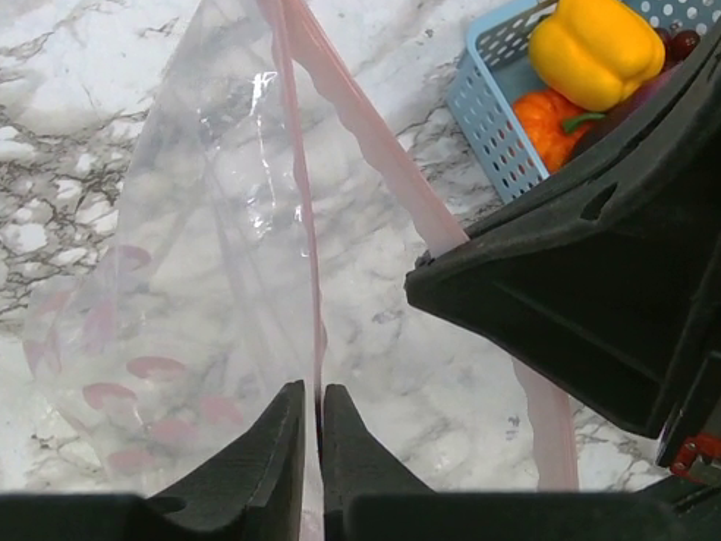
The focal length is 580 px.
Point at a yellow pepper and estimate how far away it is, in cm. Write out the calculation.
Location: (595, 50)
Opposite edges: (550, 16), (639, 86)
Span in pixels = √((639 - 550)² + (86 - 16)²) = 113 px
Actual span ≈ 8.0 cm
Depth = focal length × actual span / span in pixels = 580 × 8.0 / 113 = 41.1 cm
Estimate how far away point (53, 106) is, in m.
0.433
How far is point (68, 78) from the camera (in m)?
0.436
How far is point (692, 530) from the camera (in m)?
0.470
